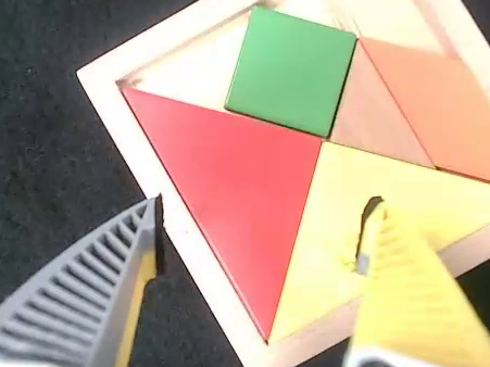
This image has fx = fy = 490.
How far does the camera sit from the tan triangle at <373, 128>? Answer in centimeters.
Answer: 16.0 cm
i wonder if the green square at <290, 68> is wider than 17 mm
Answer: Yes
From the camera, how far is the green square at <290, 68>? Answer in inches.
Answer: 6.3 in
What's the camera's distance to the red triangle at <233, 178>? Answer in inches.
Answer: 6.4 in
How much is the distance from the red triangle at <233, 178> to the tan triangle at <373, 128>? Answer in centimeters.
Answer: 4.8 cm
